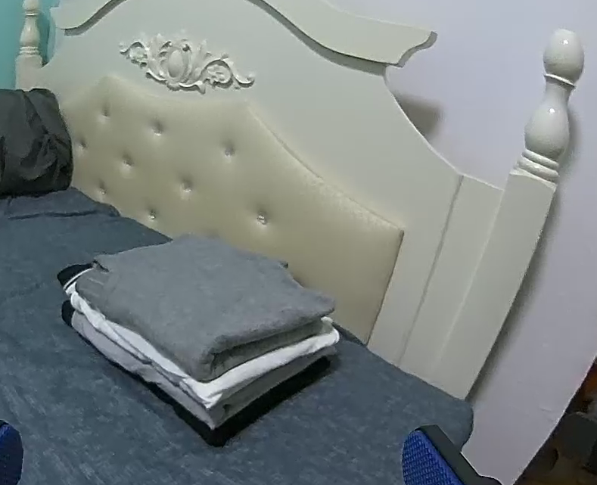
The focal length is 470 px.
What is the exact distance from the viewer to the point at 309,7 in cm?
69.9

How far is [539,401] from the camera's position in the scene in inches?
29.09

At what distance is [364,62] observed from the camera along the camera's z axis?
692 mm

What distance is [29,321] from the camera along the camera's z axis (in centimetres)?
68.6

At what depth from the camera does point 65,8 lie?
102.7cm

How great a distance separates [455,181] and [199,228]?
20.71 inches

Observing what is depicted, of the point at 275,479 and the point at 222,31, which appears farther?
the point at 222,31

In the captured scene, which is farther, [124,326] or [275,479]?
[124,326]

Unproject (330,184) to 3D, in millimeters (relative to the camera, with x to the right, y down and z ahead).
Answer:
(55, -97, 782)

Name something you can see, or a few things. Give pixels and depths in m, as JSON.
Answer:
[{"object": "cream headboard", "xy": [286, 179], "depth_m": 0.809}]

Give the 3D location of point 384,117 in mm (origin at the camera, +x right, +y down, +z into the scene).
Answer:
(138, -194, 703)

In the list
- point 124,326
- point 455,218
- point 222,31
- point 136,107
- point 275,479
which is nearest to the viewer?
point 275,479

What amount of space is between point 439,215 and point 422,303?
14.7 centimetres

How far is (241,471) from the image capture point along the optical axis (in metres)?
0.51

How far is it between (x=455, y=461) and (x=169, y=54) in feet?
3.16

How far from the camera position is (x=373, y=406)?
2.108 ft

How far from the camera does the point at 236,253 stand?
721mm

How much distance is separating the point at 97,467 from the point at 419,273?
55.0 centimetres
